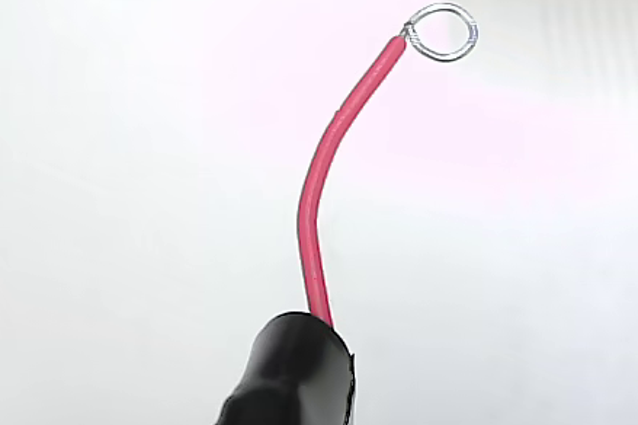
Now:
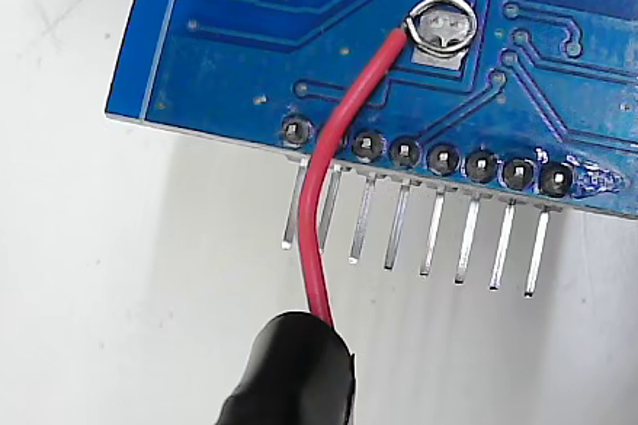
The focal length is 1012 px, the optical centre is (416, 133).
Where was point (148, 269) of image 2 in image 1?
[427, 38]
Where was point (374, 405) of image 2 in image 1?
[619, 93]
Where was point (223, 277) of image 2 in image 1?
[487, 32]
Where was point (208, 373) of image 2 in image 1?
[492, 97]
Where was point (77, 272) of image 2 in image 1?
[367, 52]
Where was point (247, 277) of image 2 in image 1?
[506, 29]
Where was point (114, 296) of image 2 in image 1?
[402, 61]
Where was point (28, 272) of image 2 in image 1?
[321, 62]
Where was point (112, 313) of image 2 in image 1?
[403, 73]
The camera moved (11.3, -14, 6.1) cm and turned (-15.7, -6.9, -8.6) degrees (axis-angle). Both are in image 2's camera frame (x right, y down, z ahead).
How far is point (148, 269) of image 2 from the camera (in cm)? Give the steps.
In image 1: (427, 38)
Lens distortion: too large to triangulate
Depth ≈ 22.6 cm
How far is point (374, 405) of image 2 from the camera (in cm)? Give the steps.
In image 1: (619, 93)
Lens distortion: too large to triangulate
Depth ≈ 21.6 cm
